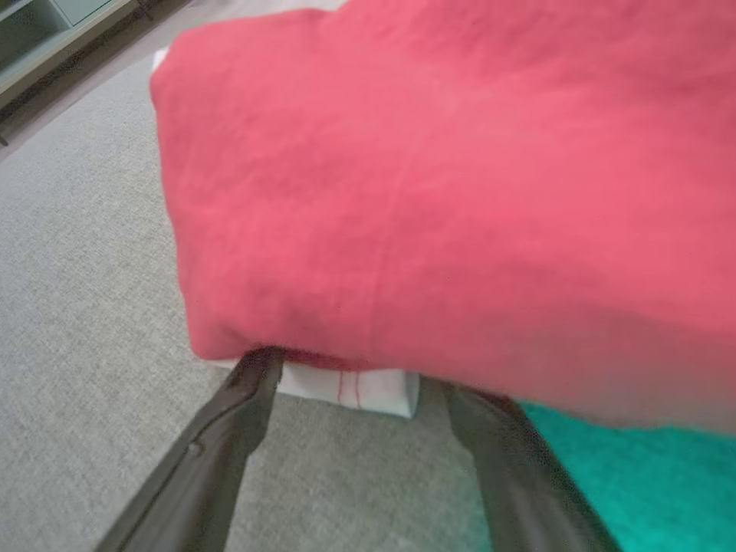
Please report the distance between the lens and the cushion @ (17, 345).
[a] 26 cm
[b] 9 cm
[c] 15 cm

c

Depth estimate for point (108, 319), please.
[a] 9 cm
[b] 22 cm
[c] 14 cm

c

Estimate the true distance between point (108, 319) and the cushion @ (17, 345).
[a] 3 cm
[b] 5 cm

b

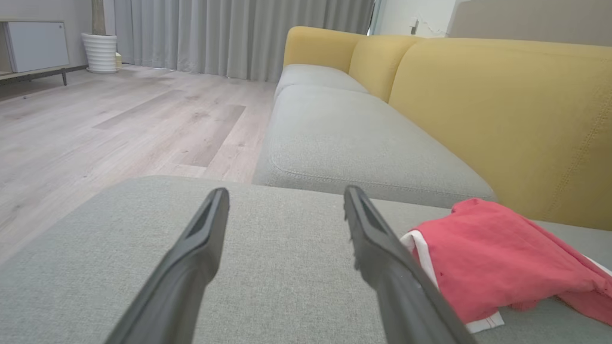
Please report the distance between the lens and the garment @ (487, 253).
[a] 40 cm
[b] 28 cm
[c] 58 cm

b

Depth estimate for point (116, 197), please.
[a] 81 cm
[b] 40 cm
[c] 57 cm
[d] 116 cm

b

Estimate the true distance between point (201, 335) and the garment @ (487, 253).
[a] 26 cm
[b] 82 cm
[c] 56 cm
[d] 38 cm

a

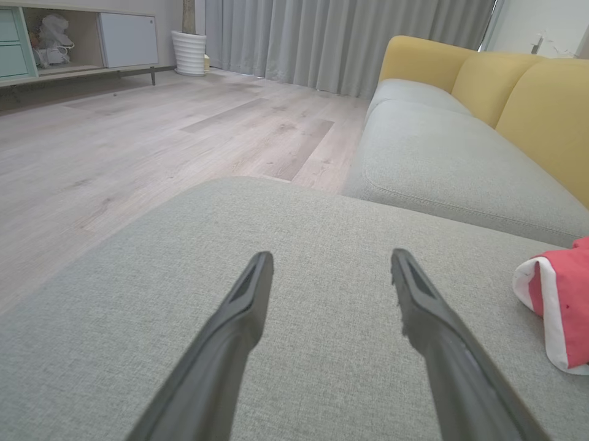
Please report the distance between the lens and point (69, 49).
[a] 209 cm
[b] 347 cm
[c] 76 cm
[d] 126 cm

a

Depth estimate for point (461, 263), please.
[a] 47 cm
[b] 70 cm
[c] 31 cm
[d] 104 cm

c

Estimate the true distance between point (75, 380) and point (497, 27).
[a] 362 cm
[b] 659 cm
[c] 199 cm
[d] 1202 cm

a

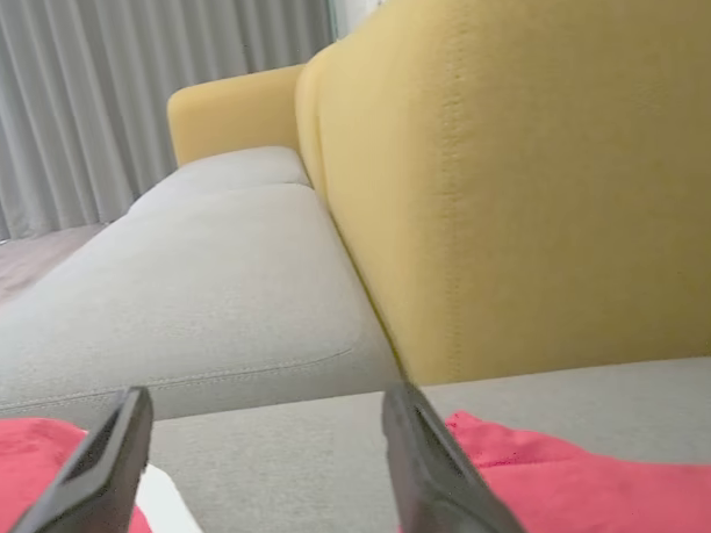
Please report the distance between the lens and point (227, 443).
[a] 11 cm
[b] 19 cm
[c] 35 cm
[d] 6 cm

c

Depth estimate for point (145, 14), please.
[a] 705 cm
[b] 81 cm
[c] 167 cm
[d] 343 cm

d

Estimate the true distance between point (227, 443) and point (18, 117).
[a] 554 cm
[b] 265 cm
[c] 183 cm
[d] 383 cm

d

